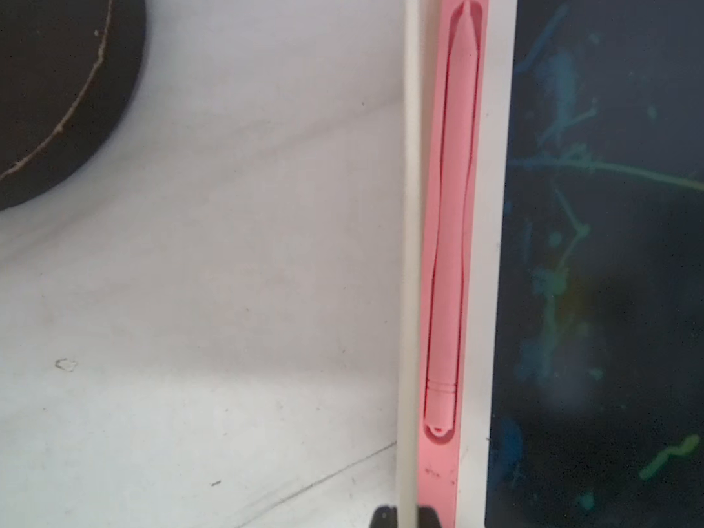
Measured sideways from the fingers, the position of the pink stylus is 18 mm to the right.
To point straight at the pink stylus, the robot's hand shifts in its camera picture up.
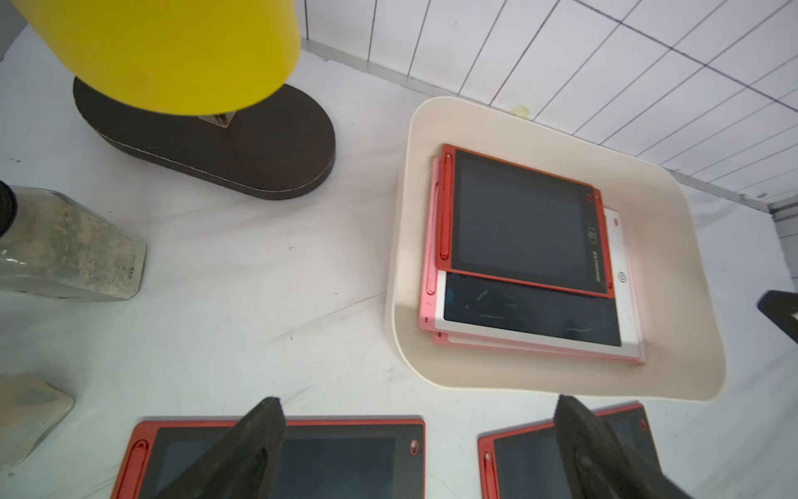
Measured sideways from the fingers, the position of the red tablet at pixel 522,227 is 131 mm to the right.
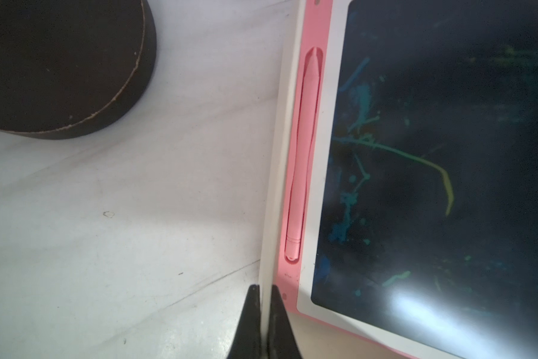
Measured sideways from the fingers, the position of the pink stylus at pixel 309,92 is 30 mm to the right.
